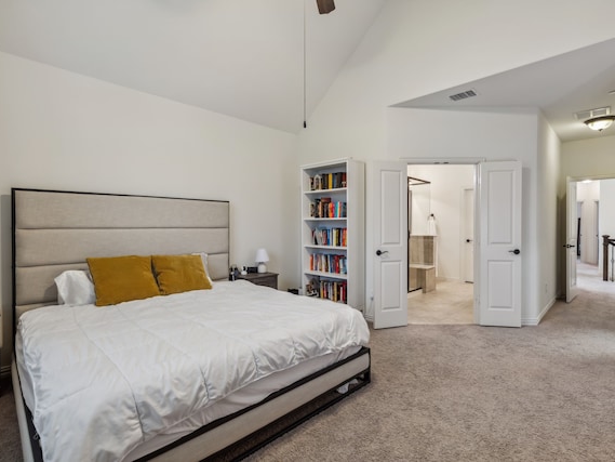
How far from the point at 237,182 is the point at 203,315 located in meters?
2.52

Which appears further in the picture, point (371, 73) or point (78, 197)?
point (371, 73)

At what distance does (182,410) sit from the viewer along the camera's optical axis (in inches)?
60.0

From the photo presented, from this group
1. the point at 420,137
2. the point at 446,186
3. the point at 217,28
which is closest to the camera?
the point at 217,28

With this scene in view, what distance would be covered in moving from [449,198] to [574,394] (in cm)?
540

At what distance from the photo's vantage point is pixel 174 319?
234 centimetres

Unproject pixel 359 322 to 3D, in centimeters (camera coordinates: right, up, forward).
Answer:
(40, -71, 260)

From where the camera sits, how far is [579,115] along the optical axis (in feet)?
15.1

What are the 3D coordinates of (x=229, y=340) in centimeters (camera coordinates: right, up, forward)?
(-44, -62, 191)

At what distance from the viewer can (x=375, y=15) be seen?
444 centimetres

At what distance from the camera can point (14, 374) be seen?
2.42 meters

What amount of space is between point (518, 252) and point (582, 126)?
2.58m

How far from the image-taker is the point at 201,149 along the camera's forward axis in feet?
13.8

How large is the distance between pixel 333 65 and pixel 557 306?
5023mm

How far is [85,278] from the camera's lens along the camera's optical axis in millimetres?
2964

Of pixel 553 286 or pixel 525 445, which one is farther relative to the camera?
pixel 553 286

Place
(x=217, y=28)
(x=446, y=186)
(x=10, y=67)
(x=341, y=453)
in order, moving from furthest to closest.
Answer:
(x=446, y=186) > (x=217, y=28) > (x=10, y=67) > (x=341, y=453)

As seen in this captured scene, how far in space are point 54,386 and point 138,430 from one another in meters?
0.40

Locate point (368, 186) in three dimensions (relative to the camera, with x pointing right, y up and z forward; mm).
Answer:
(767, 563, 4267)

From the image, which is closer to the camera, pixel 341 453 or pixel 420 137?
pixel 341 453

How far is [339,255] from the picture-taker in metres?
4.65

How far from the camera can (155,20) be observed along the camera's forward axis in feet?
10.4

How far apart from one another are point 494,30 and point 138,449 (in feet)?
14.7
